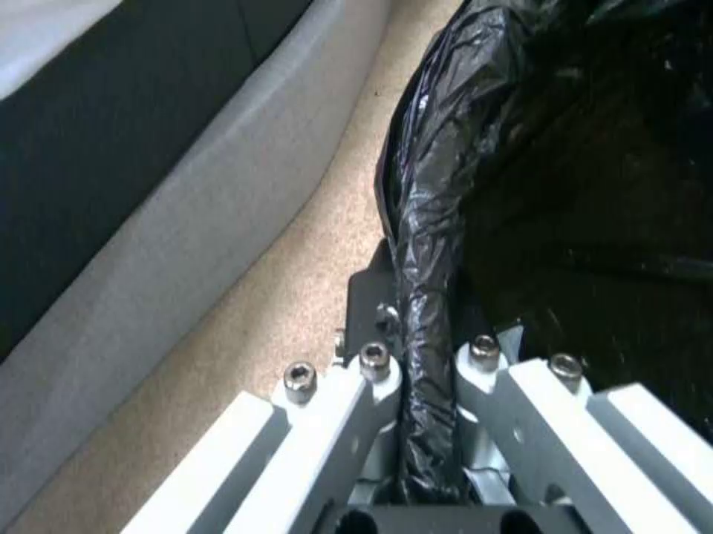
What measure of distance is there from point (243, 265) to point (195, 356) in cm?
12.1

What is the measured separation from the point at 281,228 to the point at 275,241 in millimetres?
18

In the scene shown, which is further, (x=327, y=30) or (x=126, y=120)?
(x=327, y=30)

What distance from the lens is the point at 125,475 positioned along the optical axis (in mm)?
436

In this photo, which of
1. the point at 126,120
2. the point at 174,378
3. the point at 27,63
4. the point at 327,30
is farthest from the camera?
the point at 327,30

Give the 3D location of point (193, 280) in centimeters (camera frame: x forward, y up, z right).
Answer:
(49.4, -1.2, -22.2)

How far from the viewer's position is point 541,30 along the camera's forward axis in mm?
119

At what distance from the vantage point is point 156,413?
469 millimetres

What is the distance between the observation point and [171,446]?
446mm

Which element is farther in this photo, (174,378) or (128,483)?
(174,378)

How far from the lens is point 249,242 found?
551 mm

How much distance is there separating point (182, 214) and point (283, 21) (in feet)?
0.861

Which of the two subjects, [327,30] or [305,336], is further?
[327,30]

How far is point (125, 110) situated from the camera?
34.2 centimetres

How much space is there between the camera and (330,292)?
0.525m

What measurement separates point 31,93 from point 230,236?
264mm

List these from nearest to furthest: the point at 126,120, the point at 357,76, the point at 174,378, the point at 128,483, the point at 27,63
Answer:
the point at 27,63 → the point at 126,120 → the point at 128,483 → the point at 174,378 → the point at 357,76

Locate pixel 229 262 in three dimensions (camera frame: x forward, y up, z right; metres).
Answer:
(0.534, 0.007, -0.186)

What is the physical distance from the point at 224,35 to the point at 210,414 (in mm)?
356

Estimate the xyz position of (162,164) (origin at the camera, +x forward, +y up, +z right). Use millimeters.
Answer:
(397, 87, -213)

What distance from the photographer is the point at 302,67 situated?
0.532m

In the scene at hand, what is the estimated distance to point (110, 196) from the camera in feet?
1.150

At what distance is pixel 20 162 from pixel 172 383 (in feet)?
0.907
